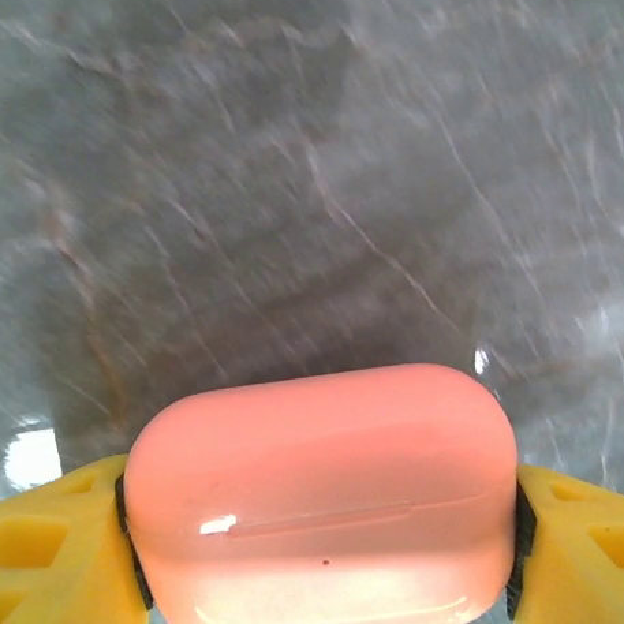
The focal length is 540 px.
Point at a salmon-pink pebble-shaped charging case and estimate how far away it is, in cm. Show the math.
Pixel: (342, 497)
Edges: (124, 494), (515, 494)
Apparent span = 515 - 124 = 391 px
Actual span ≈ 5.5 cm
Depth = focal length × actual span / apparent span = 540 × 5.5 / 391 = 7.6 cm
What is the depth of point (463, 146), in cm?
8.2
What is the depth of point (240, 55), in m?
0.072
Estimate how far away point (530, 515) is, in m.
0.074
